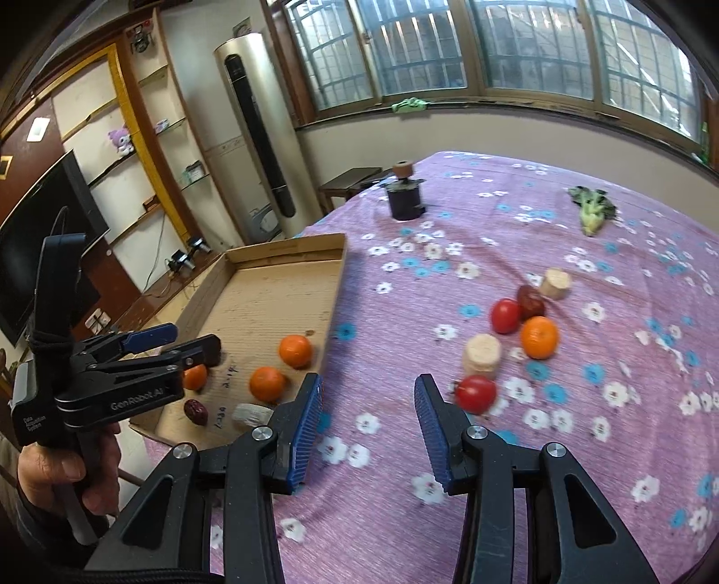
- At what distance from the camera does the point at 215,425 appear?
[a] 335 millimetres [b] 225 millimetres
- [b]
- please estimate depth for the point at 270,104
[a] 798 millimetres [b] 452 millimetres [c] 1410 millimetres
- [c]
- Estimate the camera's range to the point at 212,236.
[a] 190 millimetres [b] 1867 millimetres [c] 871 millimetres [d] 406 millimetres
- [b]
- What is the Euclidean distance between the shallow cardboard tray near 252,256 and the point at 433,395?
[a] 91 millimetres [b] 376 millimetres [c] 185 millimetres
- [b]
- Estimate, in the real 3D scene, the distance from the green leafy vegetable near 591,209 to the brown lid near 404,170.
[a] 177 millimetres [b] 320 millimetres [c] 1043 millimetres [d] 578 millimetres
- [b]
- Who's farther from the camera here, the point at 570,409 or the brown lid near 404,170?
[a] the brown lid near 404,170 [b] the point at 570,409
- [a]
- Please tell me the depth of the dark date near 530,301 as seen from the camera.
[a] 116 millimetres [b] 60 millimetres [c] 438 millimetres [d] 226 millimetres
- [d]
- From the camera, how far is the green leafy vegetable near 591,209?
[a] 31 millimetres [b] 145 millimetres [c] 67 millimetres [d] 316 millimetres
- [d]
